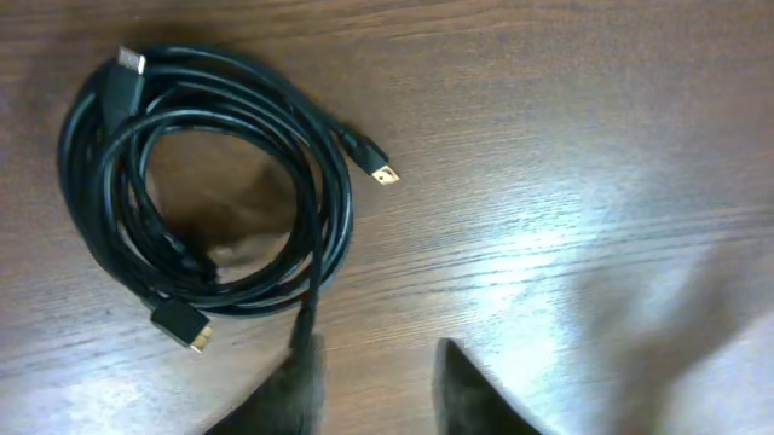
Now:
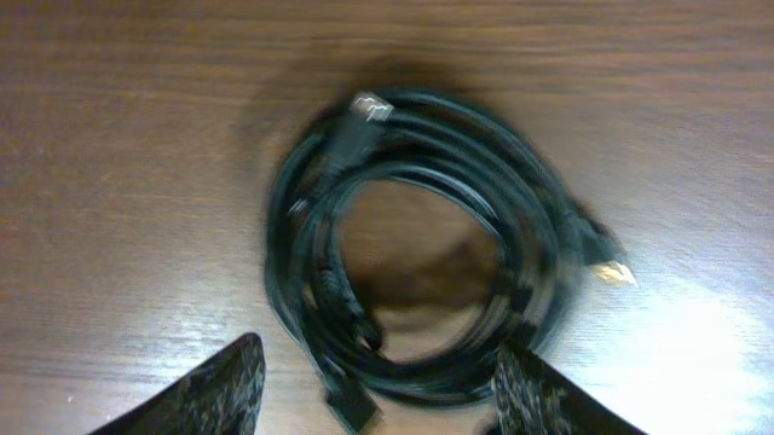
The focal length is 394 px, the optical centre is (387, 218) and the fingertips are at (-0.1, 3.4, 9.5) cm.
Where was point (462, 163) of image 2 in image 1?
[239, 105]
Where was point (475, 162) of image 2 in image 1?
[248, 102]
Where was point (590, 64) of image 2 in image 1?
[323, 9]
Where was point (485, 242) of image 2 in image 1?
[283, 169]
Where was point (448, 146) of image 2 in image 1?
[221, 91]
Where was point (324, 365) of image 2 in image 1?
[150, 293]
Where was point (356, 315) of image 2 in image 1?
[182, 255]
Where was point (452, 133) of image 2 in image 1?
[220, 79]
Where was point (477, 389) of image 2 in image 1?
[295, 290]
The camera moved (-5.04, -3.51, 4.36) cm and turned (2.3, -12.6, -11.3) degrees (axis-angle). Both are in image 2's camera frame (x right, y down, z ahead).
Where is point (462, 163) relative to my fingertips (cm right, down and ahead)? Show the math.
In image 1: (239, 105)
Lens distortion: small
Without the rotation = (239, 105) rotated by (-2.3, 12.6, 11.3) degrees = (354, 110)
Parallax in x = 354 - 462 = -108 px
Pixels from centre = 354 - 387 = -33 px
Depth = (focal length * move right - pixels from centre * move ahead) / parallax = (394 * (-5.04) - (-33) * 4.36) / (-108) = (-1985.76 - (-143.88)) / (-108) = -1841.88 / (-108) = 17.1 cm
Right of the camera = (x - centre x) * depth / focal length = (462 - 387) * 17.1 / 394 = 3.3 cm
Down from the camera = (y - centre y) * depth / focal length = (163 - 218) * 17.1 / 394 = -2.4 cm
Offset = (right, down, depth) - fingertips = (3.3, -2.4, 17.1) - (-0.1, 3.4, 9.5) = (3.4, -5.8, 7.6) cm
If I closed now, would that point be between the fingertips? no
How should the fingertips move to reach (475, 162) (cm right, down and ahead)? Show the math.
In image 1: (248, 102)
Lens distortion: small
Without the rotation = (248, 102) rotated by (-2.3, 12.6, 11.3) degrees = (362, 108)
Parallax in x = 362 - 475 = -113 px
Pixels from centre = 362 - 387 = -25 px
Depth = (focal length * move right - pixels from centre * move ahead) / parallax = (394 * (-5.04) - (-25) * 4.36) / (-113) = (-1985.76 - (-109)) / (-113) = -1876.76 / (-113) = 16.6 cm
Right of the camera = (x - centre x) * depth / focal length = (475 - 387) * 16.6 / 394 = 3.7 cm
Down from the camera = (y - centre y) * depth / focal length = (162 - 218) * 16.6 / 394 = -2.4 cm
Offset = (right, down, depth) - fingertips = (3.7, -2.4, 16.6) - (-0.1, 3.4, 9.5) = (3.8, -5.8, 7.1) cm
If I closed now, would that point be between the fingertips? no
